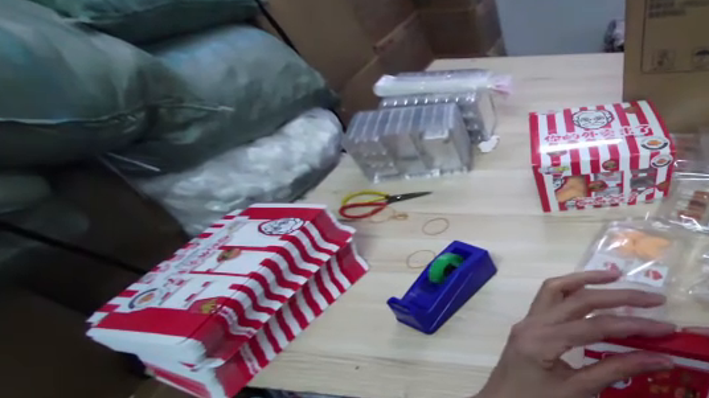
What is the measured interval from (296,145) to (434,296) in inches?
29.04

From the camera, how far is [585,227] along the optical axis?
0.568 meters

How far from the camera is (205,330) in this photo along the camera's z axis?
1.707ft

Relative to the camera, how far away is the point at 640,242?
488 millimetres

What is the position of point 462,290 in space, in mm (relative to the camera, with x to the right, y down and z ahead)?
(124, 153, 526)

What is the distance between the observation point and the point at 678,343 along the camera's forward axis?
18.9 cm

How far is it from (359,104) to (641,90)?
105.5 centimetres

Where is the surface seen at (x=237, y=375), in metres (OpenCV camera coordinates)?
(-0.137, 0.290, 0.589)

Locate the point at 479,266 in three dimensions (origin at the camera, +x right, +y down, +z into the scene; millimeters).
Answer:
(150, 114, 538)

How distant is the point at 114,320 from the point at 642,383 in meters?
0.569

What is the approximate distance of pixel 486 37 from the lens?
187.6 centimetres

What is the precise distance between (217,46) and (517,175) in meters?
0.670

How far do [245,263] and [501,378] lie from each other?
415 millimetres

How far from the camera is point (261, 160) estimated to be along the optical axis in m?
1.118

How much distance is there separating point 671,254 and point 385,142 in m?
0.550

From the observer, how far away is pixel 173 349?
53.0 cm

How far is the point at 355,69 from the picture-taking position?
5.198 ft

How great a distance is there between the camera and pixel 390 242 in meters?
0.713
